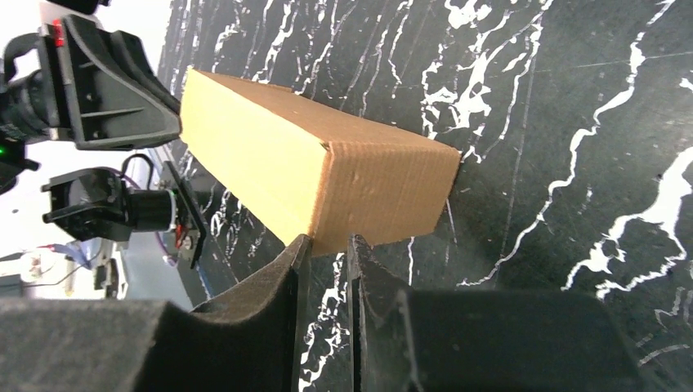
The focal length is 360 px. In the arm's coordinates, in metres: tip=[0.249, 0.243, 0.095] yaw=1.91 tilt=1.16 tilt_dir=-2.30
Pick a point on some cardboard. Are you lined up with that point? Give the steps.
Cardboard: at (333, 175)
Spot straight below the gripper: (337, 241)
Error right in the picture: about 0.009 m
Error up in the picture: about 0.026 m
Picture right, in the arm's axes = (cos(yaw), sin(yaw)) = (cos(1.91), sin(1.91)) = (-0.333, 0.943)
Picture up, in the arm's axes = (-sin(yaw), cos(yaw)) = (-0.943, -0.333)
Move = error right * picture right + error up * picture up = 0.009 * (-0.333, 0.943) + 0.026 * (-0.943, -0.333) = (-0.028, 0.000) m
Target = tip + move = (0.249, 0.243) + (-0.028, 0.000) = (0.221, 0.243) m
Length of the move = sqrt((-0.028)^2 + 0.000^2) = 0.028 m
Lined up (within 0.02 m)? 0.028 >= 0.02, so no
